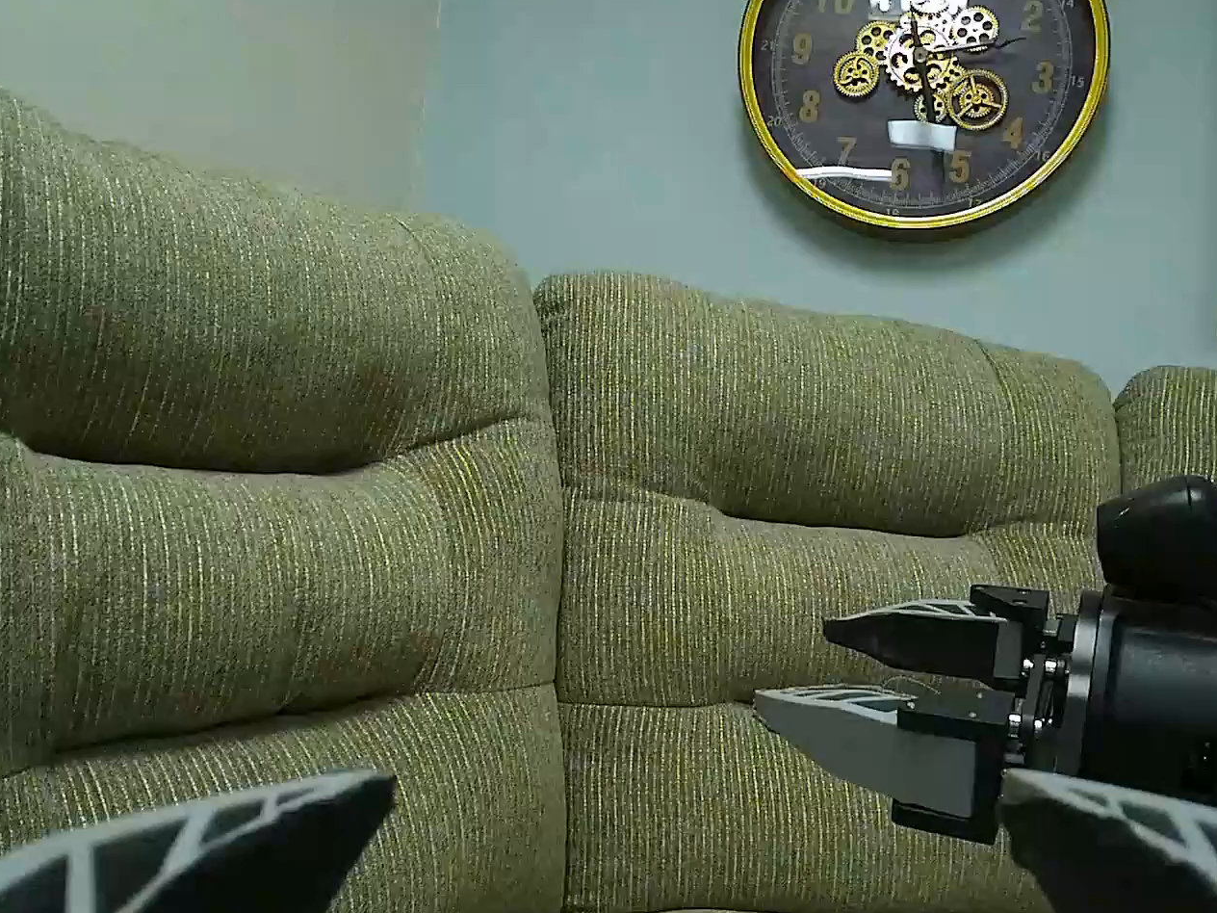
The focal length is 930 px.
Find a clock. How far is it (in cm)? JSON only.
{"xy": [920, 48], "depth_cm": 146.0}
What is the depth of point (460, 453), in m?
0.85
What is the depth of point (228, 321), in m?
0.67
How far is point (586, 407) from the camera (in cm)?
97.0
